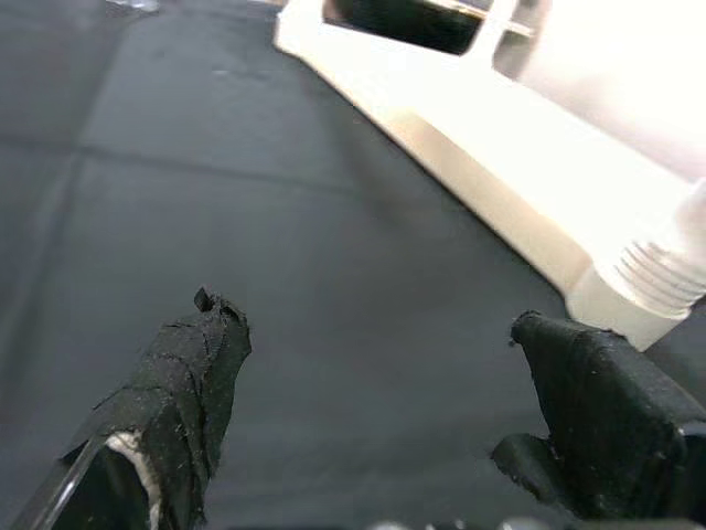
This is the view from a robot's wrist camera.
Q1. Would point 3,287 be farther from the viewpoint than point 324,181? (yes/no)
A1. No.

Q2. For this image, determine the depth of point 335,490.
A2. 0.150m from the camera.

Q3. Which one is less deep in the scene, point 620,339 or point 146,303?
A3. Point 620,339 sits closer.

